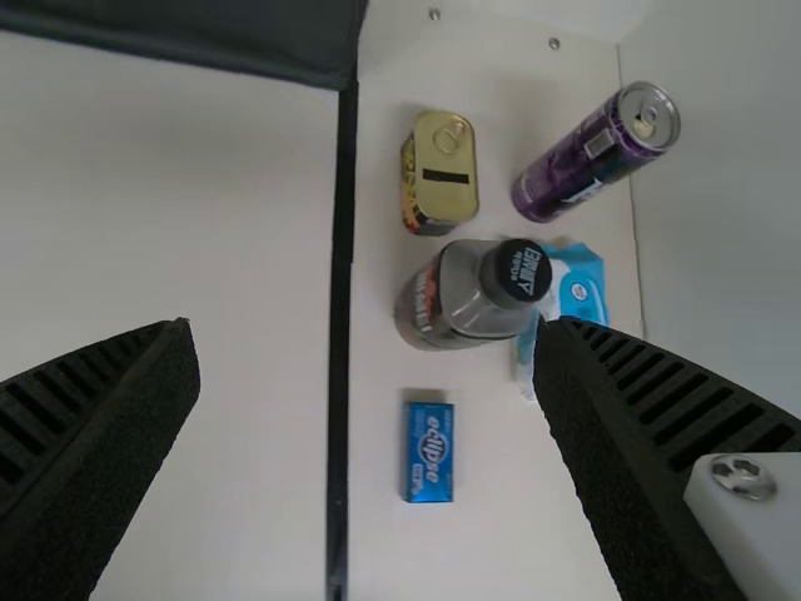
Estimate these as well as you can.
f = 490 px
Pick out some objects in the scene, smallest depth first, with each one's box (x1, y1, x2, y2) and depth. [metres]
- clear plastic bottle: [394, 239, 552, 351], 0.306 m
- purple drink can: [512, 81, 681, 223], 0.354 m
- blue white wipes packet: [513, 243, 610, 402], 0.429 m

